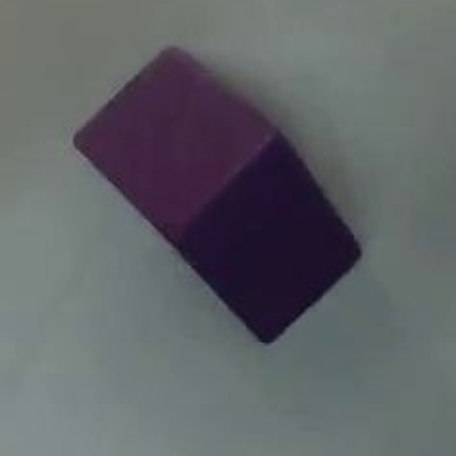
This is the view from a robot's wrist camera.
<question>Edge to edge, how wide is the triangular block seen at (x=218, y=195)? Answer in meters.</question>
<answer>Roughly 0.028 m</answer>
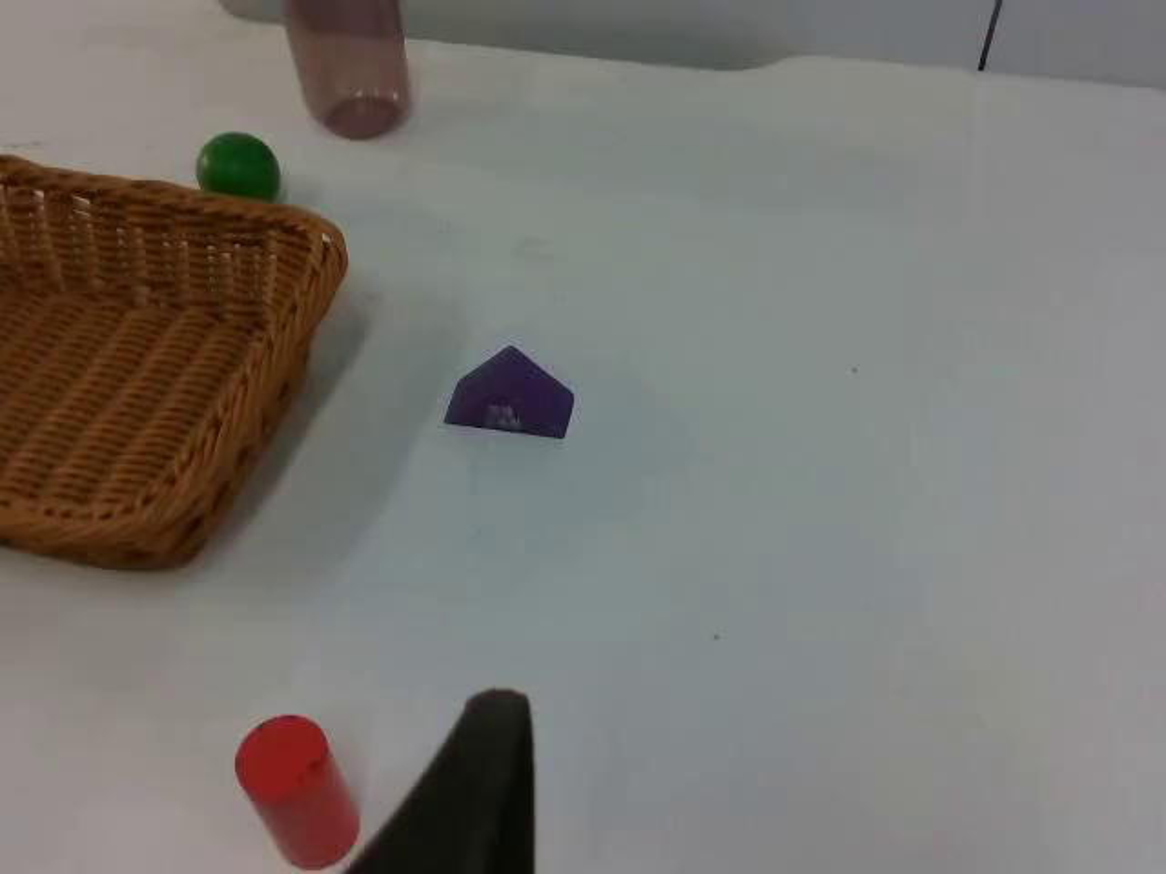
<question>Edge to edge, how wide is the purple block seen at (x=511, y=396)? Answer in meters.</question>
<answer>Roughly 0.037 m</answer>
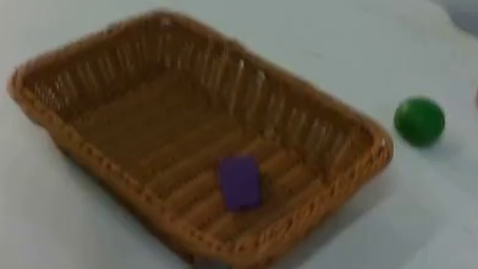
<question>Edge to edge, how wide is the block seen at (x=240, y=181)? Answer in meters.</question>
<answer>Roughly 0.032 m</answer>
